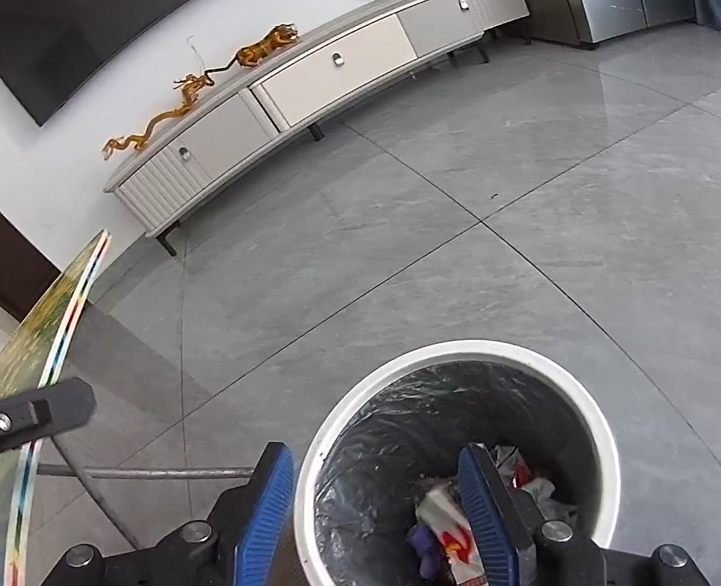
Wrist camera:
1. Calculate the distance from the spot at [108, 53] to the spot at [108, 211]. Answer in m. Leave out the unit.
0.725
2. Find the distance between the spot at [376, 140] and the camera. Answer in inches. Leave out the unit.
53.0
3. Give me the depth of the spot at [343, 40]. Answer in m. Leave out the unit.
1.300
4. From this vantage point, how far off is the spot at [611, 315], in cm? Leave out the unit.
56.8
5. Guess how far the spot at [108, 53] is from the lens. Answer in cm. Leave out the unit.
119.2
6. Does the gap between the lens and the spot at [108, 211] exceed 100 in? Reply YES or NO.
NO
